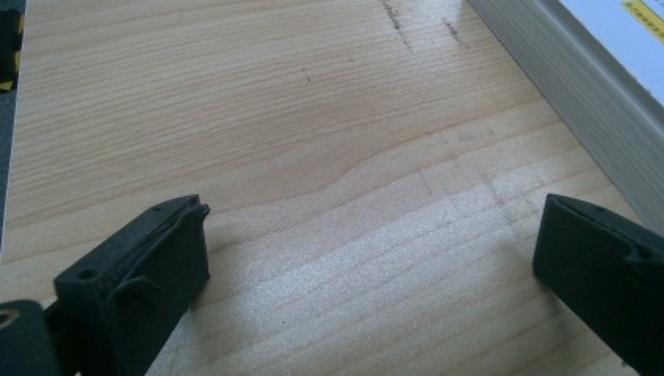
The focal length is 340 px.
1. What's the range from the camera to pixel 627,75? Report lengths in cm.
Around 9.4 cm.
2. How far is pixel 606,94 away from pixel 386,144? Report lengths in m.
Just about 0.067 m.
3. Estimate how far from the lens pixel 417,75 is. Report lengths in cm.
12.9 cm from the camera.
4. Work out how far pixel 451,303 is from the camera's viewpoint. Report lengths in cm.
That's 9.2 cm.
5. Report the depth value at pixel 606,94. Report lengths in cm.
That's 10.0 cm.
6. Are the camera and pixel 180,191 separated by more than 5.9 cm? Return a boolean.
True
